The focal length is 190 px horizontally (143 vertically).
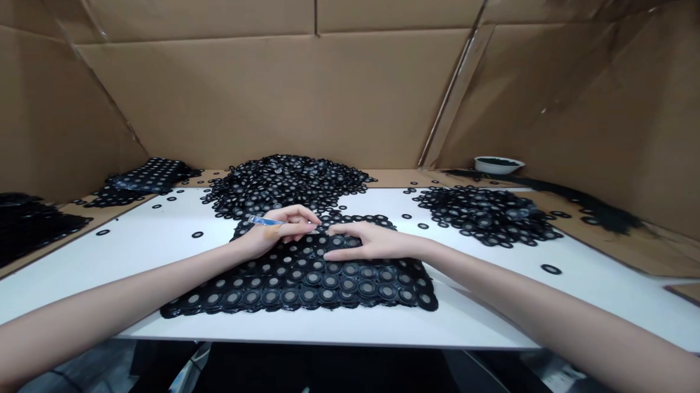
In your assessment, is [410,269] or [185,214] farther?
[185,214]

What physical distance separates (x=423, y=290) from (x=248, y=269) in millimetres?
225

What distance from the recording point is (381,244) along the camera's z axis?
0.784 ft

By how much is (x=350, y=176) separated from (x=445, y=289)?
15.27 inches

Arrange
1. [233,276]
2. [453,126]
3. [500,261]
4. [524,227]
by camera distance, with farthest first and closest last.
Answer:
[453,126]
[524,227]
[500,261]
[233,276]

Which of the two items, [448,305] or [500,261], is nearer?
[448,305]

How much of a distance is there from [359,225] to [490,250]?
0.225 metres

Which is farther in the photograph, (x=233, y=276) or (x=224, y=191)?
(x=224, y=191)

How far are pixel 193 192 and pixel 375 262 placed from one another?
0.512m

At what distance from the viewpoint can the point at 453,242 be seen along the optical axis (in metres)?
0.351

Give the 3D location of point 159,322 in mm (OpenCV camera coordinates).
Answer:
(-210, 186, 168)

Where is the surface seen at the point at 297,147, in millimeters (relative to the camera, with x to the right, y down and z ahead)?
(-182, -223, 610)

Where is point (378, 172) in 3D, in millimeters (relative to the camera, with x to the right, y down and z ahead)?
(86, -108, 647)

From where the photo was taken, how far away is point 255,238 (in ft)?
0.706

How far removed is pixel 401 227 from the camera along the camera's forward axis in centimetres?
37.9

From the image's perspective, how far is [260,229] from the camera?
22.7 centimetres

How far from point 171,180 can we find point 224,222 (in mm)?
312

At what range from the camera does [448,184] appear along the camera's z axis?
0.589 meters

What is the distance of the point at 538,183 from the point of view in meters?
0.614

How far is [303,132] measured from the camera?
1.967 feet

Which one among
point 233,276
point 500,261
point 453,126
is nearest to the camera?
point 233,276

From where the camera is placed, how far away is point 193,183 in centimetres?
48.3

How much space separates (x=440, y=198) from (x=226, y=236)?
1.515 ft
